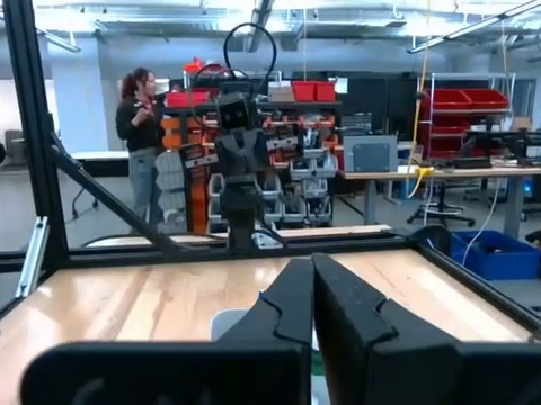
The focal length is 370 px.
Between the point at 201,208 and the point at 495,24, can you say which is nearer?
the point at 201,208

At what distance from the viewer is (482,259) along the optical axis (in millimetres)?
2318

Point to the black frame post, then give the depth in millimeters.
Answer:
(26, 134), 639 millimeters

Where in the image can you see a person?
[142, 124]

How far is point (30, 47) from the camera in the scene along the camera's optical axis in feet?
2.051

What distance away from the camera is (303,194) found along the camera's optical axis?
228.7cm

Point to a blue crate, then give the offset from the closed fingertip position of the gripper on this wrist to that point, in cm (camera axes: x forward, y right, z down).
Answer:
(494, 253), offset (219.4, 142.2, 31.0)

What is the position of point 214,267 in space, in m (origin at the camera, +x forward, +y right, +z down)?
(0.699, -0.106, 0.124)

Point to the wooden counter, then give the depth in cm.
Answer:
(139, 298), 58.4 cm

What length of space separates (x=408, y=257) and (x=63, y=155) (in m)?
0.681

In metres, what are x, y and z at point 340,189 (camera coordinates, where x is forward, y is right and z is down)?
(2.512, 0.486, -0.088)

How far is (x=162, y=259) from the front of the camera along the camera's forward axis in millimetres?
722

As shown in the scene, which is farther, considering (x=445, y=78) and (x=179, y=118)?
(x=445, y=78)

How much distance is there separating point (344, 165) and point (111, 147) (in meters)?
3.560

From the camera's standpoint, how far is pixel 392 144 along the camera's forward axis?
2.269 metres

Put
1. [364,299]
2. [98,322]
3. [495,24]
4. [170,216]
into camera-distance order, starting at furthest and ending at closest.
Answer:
[495,24]
[170,216]
[98,322]
[364,299]

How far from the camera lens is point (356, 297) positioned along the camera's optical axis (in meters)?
0.074

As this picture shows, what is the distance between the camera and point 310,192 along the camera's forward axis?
2276mm

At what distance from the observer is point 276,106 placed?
7.130 ft

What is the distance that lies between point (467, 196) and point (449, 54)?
6.366 ft

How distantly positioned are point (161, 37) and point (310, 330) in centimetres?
524.4
